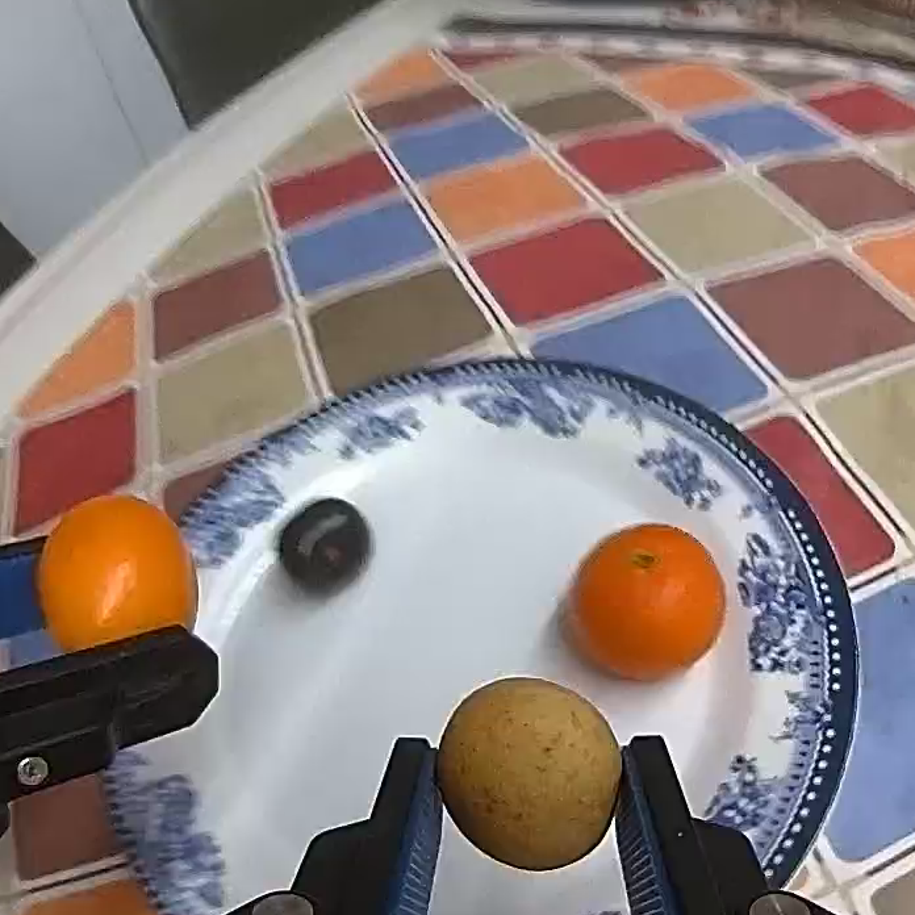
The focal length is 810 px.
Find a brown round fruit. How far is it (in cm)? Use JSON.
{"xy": [526, 763], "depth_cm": 10.7}
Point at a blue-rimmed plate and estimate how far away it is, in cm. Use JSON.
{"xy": [483, 477], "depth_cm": 26.2}
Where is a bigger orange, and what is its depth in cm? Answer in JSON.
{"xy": [117, 567], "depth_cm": 12.2}
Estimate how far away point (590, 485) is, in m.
0.25
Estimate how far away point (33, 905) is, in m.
0.20
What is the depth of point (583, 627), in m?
0.21
